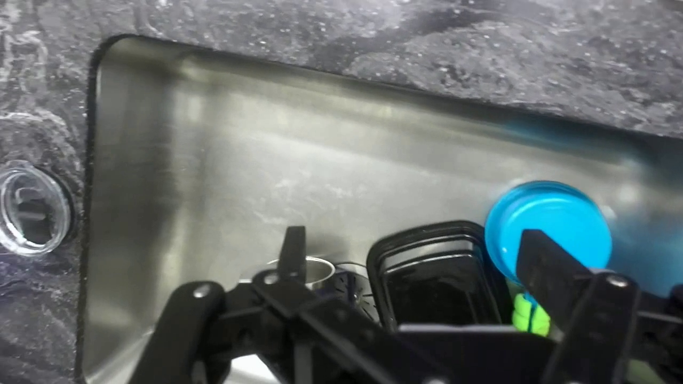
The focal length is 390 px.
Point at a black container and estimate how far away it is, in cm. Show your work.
Pixel: (437, 280)
Edge pixels: (369, 278), (498, 271)
Size in the image = sqrt((498 - 369)^2 + (278 - 271)^2) = 129 px
True size ≈ 13.7 cm
Depth = focal length * true size / size in the image = 390 * 13.7 / 129 = 41.4 cm
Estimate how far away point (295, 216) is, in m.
0.465
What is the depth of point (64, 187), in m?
0.384
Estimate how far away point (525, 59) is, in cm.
26.4
